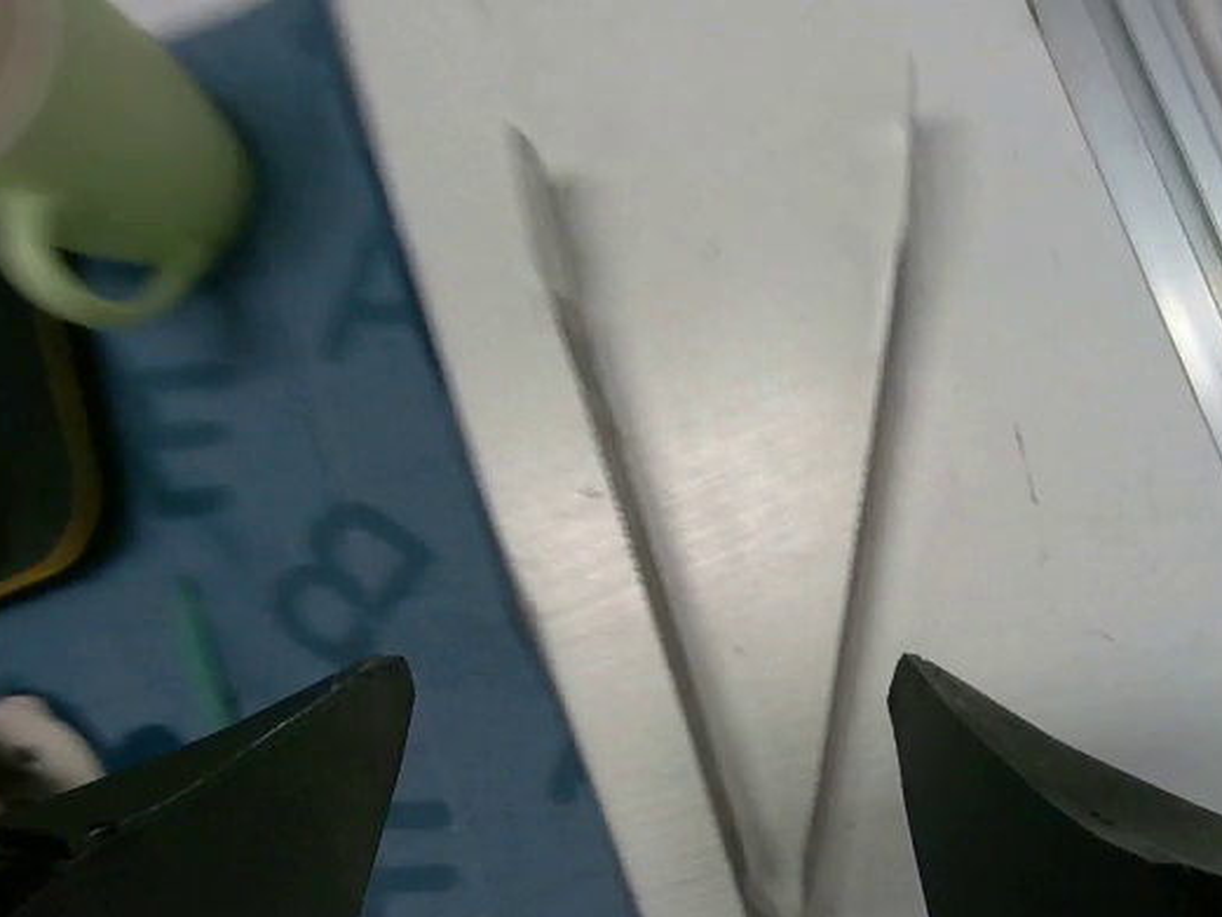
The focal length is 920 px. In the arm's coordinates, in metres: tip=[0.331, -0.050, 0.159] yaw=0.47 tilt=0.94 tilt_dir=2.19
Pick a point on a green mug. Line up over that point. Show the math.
Green mug: at (80, 141)
Where the gripper would land: (765, 646)
Offset right in the picture ~ -0.192 m
Offset up in the picture ~ 0.149 m
Picture right, in the arm's axes = (cos(yaw), sin(yaw)) = (cos(0.47), sin(0.47)) = (0.892, 0.453)
Picture up, in the arm's axes = (-sin(yaw), cos(yaw)) = (-0.453, 0.892)
Move = offset right * picture right + offset up * picture up = -0.192 * (0.892, 0.453) + 0.149 * (-0.453, 0.892) = (-0.239, 0.046) m
Target = tip + move = (0.331, -0.050) + (-0.239, 0.046) = (0.092, -0.004) m
Length of the move = sqrt((-0.239)**2 + 0.046**2) = 0.243 m
Lined up before the move (within 0.02 m)? 0.243 >= 0.02, so no
